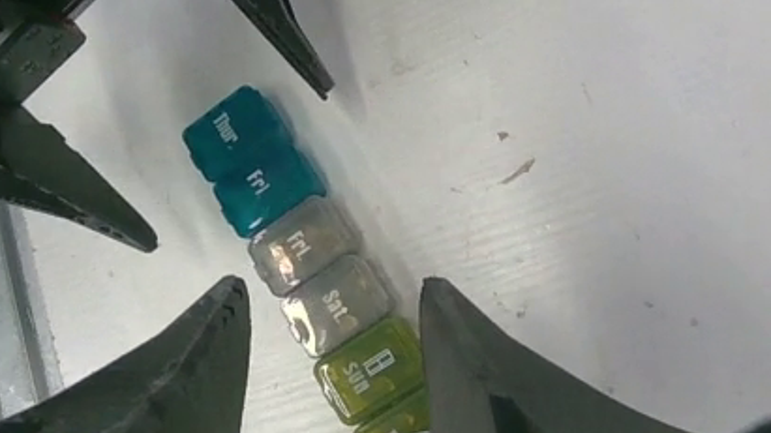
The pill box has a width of 0.028m.
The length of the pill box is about 0.044m.
